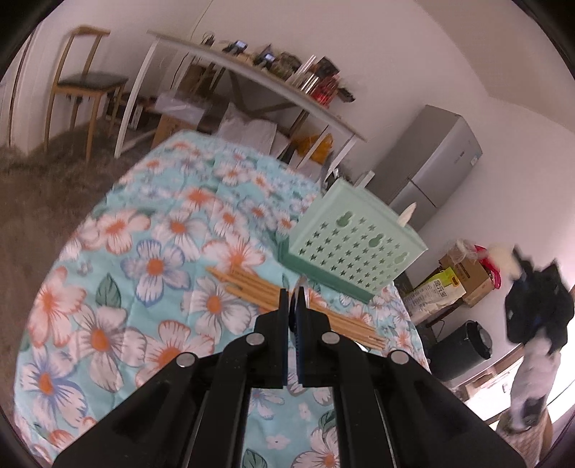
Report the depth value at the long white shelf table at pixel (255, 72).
28.5 inches.
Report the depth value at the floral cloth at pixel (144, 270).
6.5 inches.
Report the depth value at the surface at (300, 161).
67.1 inches.
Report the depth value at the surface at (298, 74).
43.1 inches.
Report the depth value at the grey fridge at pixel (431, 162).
63.5 inches.
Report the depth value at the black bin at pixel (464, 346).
39.6 inches.
